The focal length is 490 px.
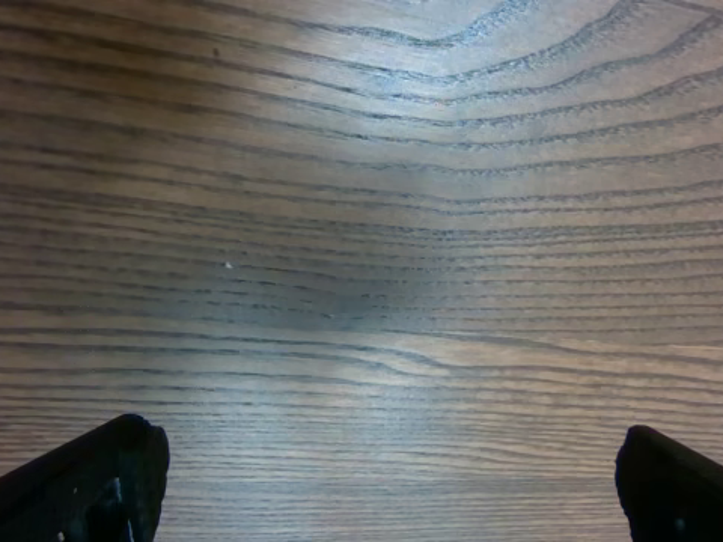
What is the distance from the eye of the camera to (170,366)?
17.2cm

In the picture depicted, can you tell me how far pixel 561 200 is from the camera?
166mm

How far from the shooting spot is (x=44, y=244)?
15.1cm

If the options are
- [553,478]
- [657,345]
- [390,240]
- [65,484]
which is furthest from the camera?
[553,478]

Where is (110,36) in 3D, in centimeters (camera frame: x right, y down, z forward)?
(-6.6, -6.2, 13.2)

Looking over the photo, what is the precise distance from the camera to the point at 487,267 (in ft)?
0.567

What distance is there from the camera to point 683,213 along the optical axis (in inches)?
6.85

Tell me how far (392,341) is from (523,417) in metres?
0.072

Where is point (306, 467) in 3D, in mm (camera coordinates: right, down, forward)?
(-22, 79, 198)

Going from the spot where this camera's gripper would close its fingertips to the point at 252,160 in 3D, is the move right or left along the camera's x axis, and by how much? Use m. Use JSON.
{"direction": "left", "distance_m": 0.036}

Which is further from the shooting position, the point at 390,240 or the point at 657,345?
the point at 657,345

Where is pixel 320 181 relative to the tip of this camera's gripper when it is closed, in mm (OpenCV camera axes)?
(-17, -62, 59)

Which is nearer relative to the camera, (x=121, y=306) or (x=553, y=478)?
(x=121, y=306)

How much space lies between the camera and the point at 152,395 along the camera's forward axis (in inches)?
6.90

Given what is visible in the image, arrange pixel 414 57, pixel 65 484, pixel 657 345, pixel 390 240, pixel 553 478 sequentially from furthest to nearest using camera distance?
pixel 553 478
pixel 657 345
pixel 390 240
pixel 414 57
pixel 65 484

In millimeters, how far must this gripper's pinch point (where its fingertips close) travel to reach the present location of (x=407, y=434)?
109

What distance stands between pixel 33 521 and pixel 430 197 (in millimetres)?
128

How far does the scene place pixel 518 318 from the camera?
0.183 metres

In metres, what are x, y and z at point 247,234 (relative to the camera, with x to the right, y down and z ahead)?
(-0.036, -0.012, 0.157)

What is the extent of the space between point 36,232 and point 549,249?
0.543 ft

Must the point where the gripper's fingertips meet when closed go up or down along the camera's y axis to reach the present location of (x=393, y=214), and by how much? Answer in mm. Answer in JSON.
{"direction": "up", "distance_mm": 52}

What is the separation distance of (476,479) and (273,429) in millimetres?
94

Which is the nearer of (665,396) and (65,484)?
(65,484)

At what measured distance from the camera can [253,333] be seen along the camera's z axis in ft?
0.562

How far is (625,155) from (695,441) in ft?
0.501

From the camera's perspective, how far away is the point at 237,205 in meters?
0.153

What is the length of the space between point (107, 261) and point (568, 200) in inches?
6.00
